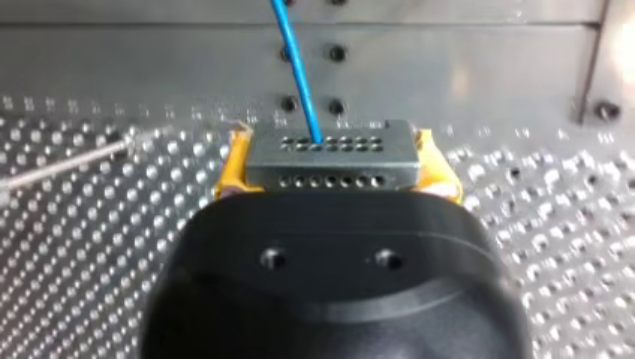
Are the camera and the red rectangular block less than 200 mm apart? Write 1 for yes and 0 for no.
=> The camera can't see the red rectangular block from here.
